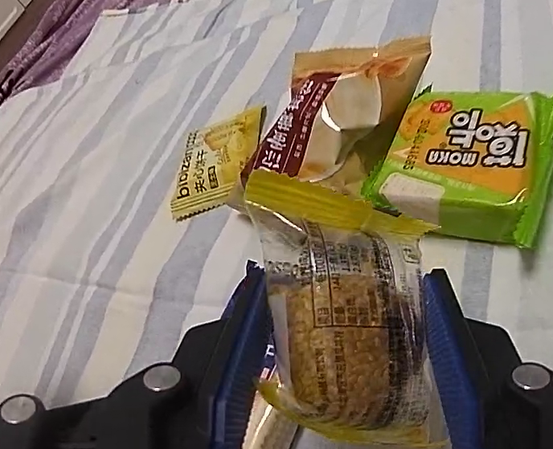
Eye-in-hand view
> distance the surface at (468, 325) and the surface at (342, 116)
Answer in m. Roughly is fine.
0.12
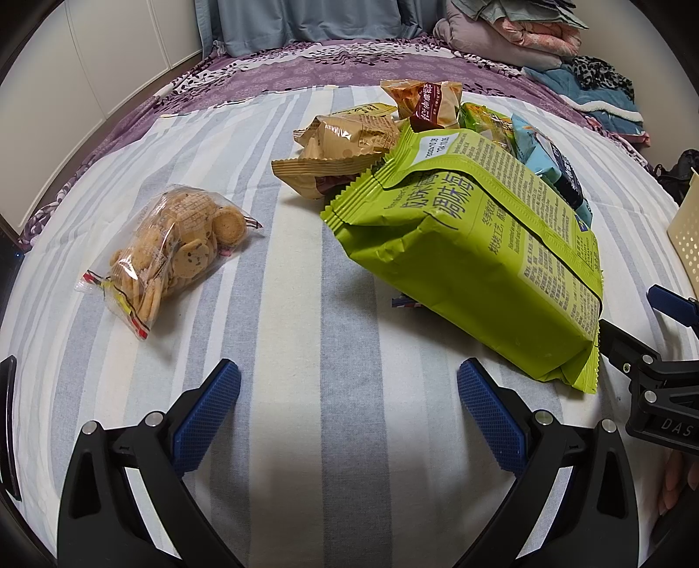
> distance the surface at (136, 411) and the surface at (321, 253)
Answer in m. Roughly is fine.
0.14
